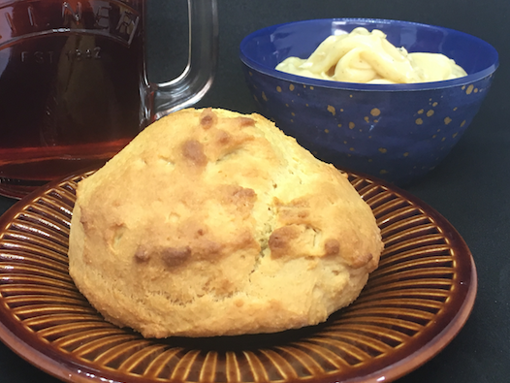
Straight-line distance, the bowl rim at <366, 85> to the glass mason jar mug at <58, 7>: twelve centimetres.
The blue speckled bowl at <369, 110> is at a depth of forty-eight centimetres.
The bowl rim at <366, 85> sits forty-seven centimetres from the camera.
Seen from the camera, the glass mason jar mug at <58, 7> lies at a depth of forty-six centimetres.
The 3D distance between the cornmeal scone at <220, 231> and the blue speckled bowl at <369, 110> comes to twelve centimetres.
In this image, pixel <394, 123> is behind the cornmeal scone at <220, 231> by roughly nine centimetres.
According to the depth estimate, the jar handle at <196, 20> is fifty-two centimetres from the camera.
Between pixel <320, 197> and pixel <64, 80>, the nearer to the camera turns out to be pixel <320, 197>.
